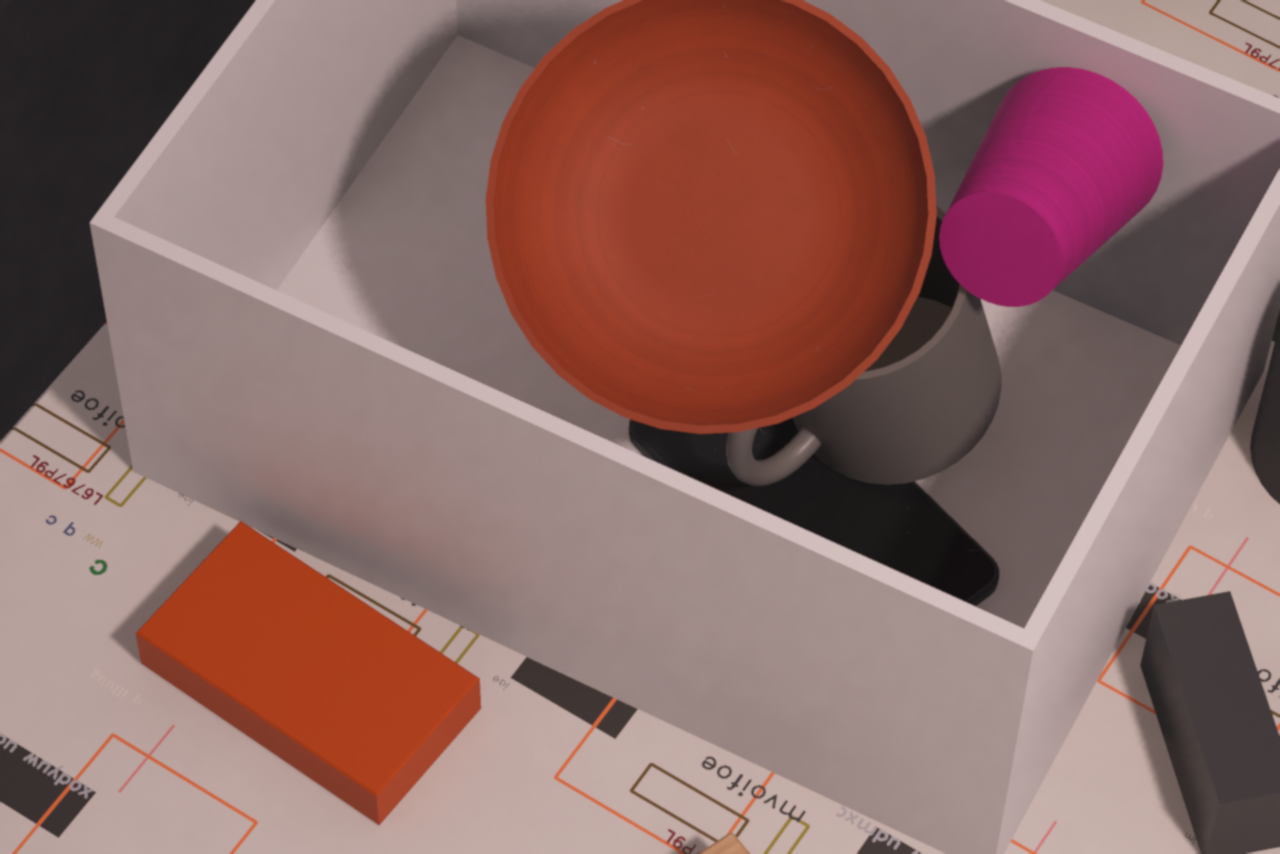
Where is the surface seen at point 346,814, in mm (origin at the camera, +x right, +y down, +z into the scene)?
(-112, 147, 1550)

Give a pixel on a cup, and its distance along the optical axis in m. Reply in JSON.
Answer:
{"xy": [1049, 185], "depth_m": 1.511}

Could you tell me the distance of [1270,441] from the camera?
1.611 metres

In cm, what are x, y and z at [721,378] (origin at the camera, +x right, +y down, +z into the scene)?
(3.1, -1.8, 154.3)

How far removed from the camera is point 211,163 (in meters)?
1.557

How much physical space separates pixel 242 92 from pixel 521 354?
0.178 m

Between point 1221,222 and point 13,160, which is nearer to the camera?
point 1221,222

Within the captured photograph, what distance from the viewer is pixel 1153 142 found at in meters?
1.556

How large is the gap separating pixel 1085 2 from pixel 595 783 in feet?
1.435

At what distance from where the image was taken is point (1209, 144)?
1558mm

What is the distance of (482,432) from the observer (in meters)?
1.468

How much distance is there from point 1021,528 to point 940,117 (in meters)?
0.167

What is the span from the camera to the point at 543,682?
5.191ft

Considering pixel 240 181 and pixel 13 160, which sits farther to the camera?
pixel 13 160

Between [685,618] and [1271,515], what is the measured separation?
269 mm

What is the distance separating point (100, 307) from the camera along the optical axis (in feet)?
7.292

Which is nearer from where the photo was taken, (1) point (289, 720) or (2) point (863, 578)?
(2) point (863, 578)

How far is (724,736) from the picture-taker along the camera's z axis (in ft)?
5.113
